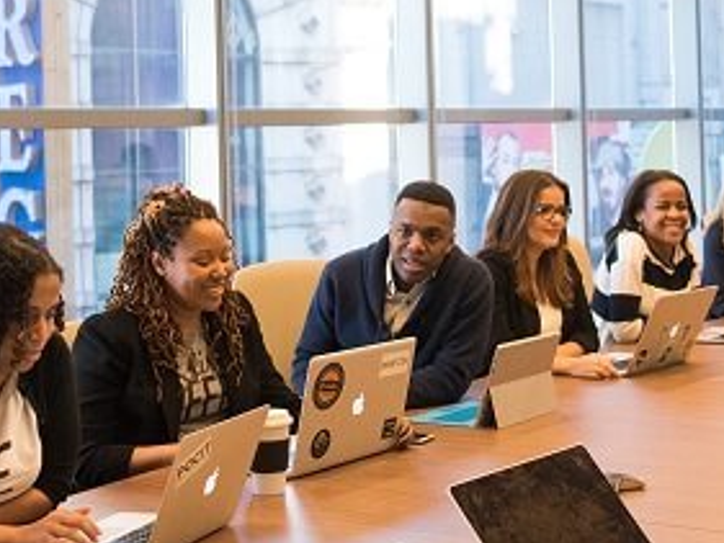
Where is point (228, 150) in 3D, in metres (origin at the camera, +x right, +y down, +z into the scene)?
(-0.49, -0.44, 6.86)

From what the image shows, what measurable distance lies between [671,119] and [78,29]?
4390 millimetres

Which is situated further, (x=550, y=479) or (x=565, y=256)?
(x=565, y=256)

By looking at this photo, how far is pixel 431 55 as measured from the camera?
25.7ft

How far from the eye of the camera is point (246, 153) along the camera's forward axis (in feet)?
23.2

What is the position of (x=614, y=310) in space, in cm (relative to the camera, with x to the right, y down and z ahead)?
(82, 12, 591)

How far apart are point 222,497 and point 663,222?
10.9ft

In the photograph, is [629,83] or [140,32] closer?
[140,32]

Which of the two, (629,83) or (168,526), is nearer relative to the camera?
(168,526)

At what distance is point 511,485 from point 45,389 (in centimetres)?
113

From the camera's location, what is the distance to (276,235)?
23.9ft

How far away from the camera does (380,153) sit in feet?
25.8

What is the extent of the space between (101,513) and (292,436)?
44 centimetres

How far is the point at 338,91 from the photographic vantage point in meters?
7.57

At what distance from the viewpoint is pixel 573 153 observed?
8962 millimetres

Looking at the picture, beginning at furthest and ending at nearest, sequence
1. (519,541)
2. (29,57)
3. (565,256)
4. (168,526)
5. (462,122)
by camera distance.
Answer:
(462,122)
(29,57)
(565,256)
(168,526)
(519,541)

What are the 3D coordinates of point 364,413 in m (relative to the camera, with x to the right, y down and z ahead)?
(0.01, 0.27, 3.53)

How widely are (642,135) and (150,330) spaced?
6.30m

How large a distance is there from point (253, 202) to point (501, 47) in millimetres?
1911

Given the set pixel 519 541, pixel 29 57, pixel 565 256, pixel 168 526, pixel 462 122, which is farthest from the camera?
pixel 462 122

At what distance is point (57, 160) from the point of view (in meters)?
6.32

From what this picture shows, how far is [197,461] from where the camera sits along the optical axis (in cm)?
277

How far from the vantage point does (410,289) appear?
462 centimetres
